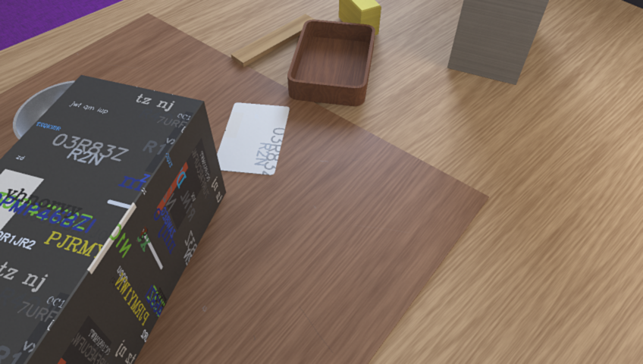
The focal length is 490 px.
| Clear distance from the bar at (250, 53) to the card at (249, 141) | 5.6 cm |
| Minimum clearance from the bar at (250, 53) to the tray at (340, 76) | 1.1 cm |
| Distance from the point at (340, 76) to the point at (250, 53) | 10.0 cm |
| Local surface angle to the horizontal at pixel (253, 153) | 0° |
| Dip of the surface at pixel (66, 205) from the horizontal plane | 0° |
